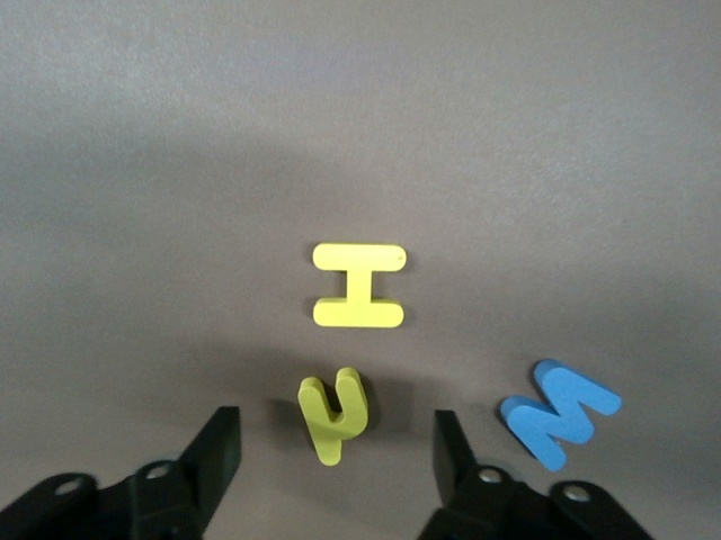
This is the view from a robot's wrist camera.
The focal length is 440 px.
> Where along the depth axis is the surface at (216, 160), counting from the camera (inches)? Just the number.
5.9
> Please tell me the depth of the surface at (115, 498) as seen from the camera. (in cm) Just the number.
10.7
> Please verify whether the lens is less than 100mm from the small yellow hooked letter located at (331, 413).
no
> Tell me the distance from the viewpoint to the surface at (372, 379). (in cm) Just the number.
16.6
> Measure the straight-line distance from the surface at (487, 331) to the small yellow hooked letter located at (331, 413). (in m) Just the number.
0.066
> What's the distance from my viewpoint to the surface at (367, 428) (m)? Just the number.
0.170
